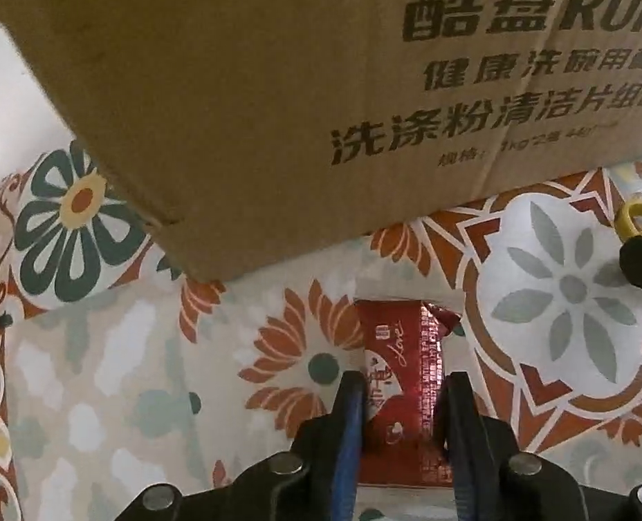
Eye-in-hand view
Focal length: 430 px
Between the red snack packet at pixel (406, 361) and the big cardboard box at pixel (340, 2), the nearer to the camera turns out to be the big cardboard box.
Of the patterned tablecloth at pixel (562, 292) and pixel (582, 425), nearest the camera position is pixel (582, 425).
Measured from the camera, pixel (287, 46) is 2.7 inches away.
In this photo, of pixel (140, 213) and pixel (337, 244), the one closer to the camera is pixel (140, 213).
